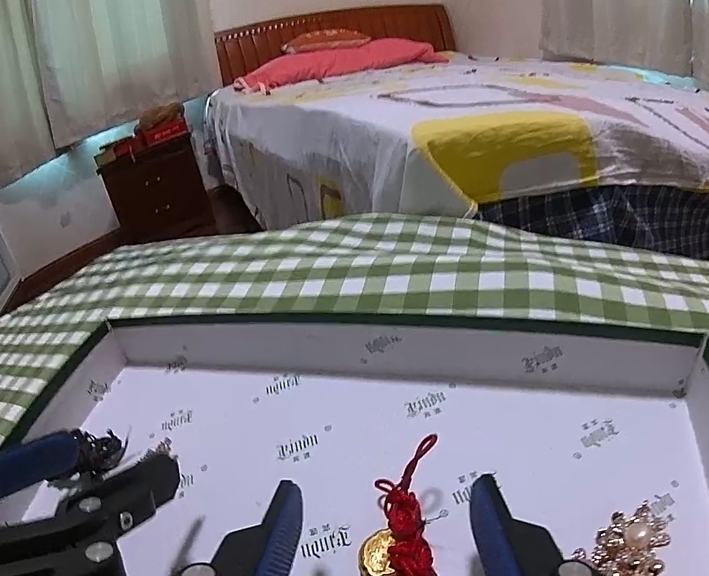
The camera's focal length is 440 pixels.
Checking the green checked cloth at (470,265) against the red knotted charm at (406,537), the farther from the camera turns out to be the green checked cloth.
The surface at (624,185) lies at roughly 17.6 inches from the camera.
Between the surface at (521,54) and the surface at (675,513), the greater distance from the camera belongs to the surface at (521,54).
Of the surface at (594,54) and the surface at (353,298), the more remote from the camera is the surface at (594,54).
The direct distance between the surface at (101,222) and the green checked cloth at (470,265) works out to 93.9 inches.
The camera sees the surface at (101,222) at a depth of 83.2 inches.
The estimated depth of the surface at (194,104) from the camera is 79.1 inches.
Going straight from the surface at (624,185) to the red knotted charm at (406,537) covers 19.4 inches.
